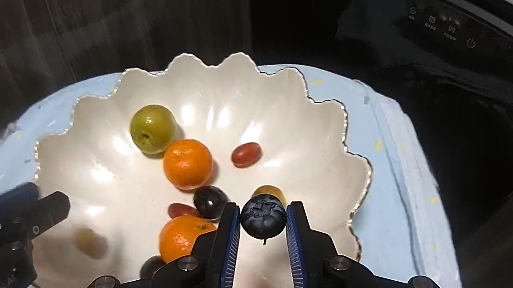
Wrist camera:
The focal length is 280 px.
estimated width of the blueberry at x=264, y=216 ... 0.8 in
